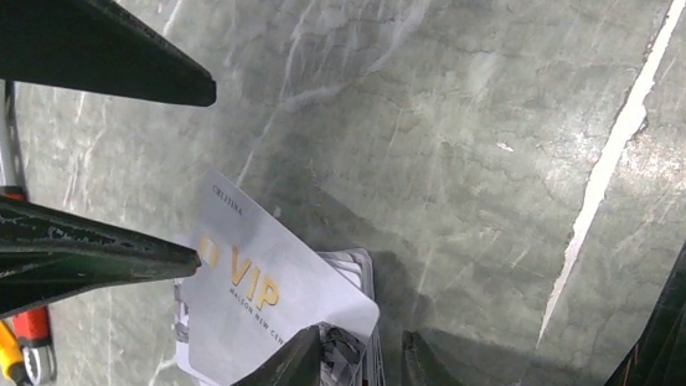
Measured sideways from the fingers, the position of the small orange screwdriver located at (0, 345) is 282 mm left.
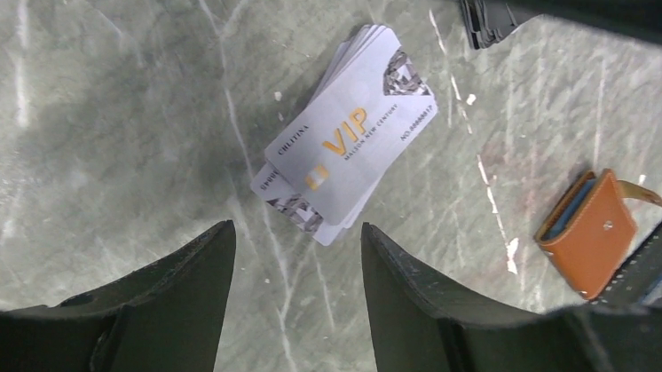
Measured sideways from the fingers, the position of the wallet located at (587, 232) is 224 mm right.
